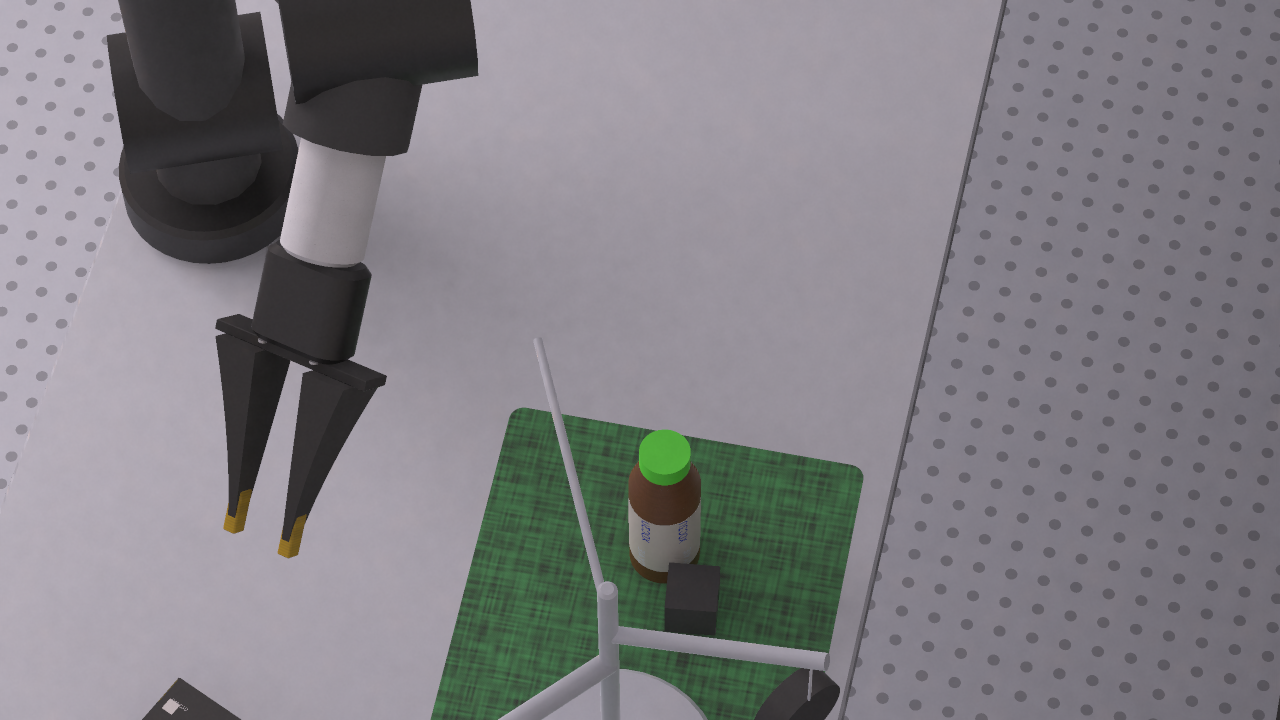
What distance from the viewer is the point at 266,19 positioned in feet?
7.806

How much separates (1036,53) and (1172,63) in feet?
0.388

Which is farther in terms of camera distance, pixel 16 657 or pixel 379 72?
pixel 16 657

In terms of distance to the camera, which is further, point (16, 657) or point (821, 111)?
point (821, 111)

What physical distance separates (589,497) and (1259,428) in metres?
0.901

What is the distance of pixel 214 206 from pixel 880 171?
1.411ft

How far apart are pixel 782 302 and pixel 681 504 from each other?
226mm

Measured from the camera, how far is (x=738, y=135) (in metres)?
2.328

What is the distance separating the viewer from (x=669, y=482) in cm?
206.4

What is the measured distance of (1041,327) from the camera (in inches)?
116.63

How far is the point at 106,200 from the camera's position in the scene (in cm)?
303.3

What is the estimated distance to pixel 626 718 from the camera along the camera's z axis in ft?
6.870

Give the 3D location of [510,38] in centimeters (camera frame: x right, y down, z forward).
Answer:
(-8.6, -21.4, 237.0)

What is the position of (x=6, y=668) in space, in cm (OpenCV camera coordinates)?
(-37.8, 18.4, 212.9)

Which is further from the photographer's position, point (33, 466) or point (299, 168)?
point (33, 466)

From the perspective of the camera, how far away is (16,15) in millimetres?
3136

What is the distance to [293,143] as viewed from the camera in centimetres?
228.6
